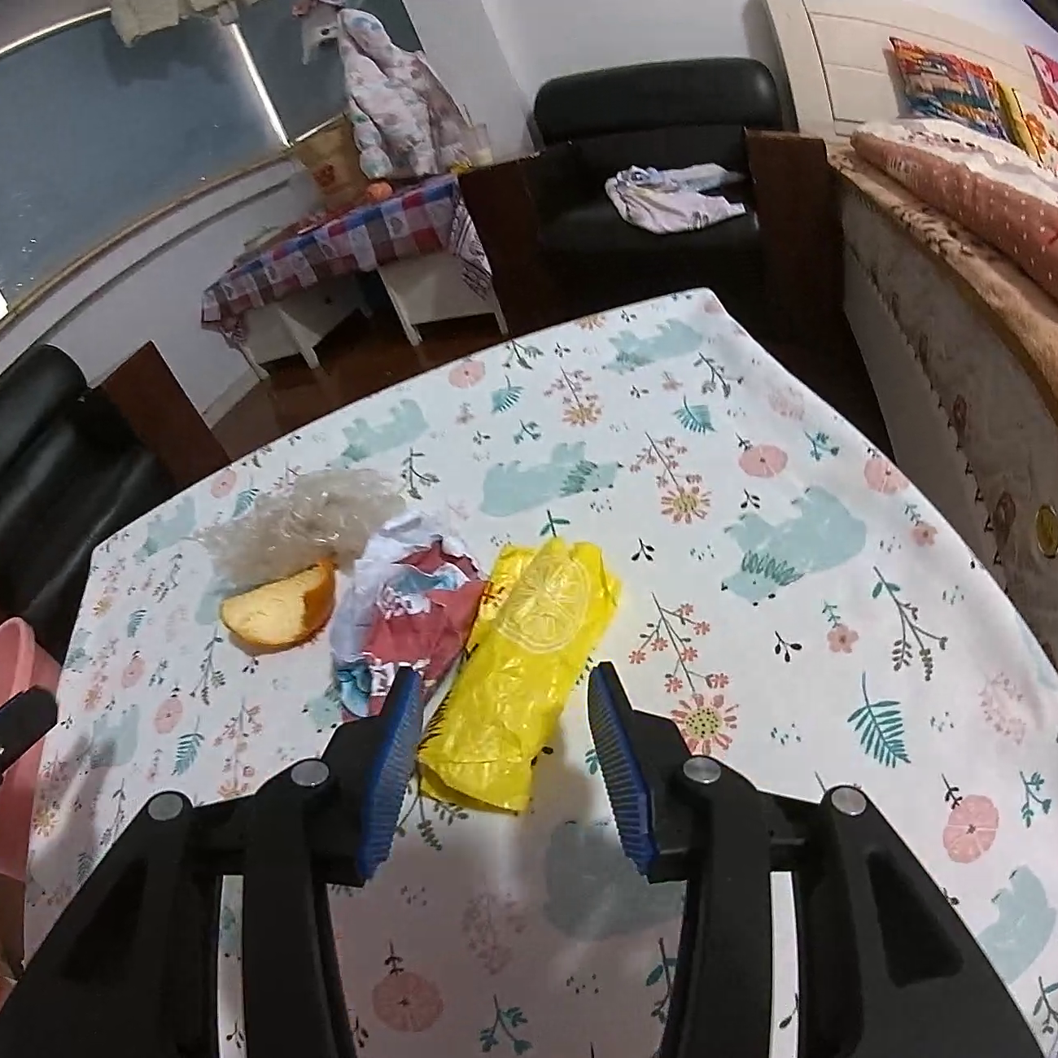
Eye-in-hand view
Query: Considering only width, is the yellow wrapper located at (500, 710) narrow enough to pass between fingers opened to 0.017 meters? Return JSON.
Result: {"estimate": false}
Query: Would the floral cloth located at (807, 618) have to shift to the right or to the left to be centred horizontally in the shot? Return JSON.
Result: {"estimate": "left"}
Query: Moving the yellow wrapper horizontally to reach the bread slice: right or left? Return JSON.
Result: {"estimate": "left"}
Query: To be at the bread slice, must the yellow wrapper go farther from the camera or closer to it? Return JSON.
Result: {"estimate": "farther"}
